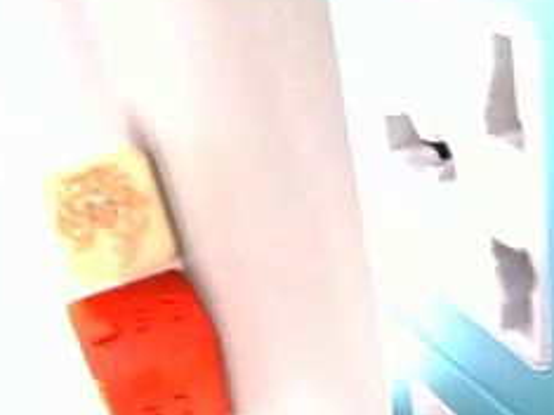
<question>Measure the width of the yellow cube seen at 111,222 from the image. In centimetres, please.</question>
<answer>4.8 cm.</answer>
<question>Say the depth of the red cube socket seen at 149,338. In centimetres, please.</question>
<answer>42.3 cm.</answer>
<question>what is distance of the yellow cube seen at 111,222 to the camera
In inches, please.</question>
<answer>16.7 in.</answer>
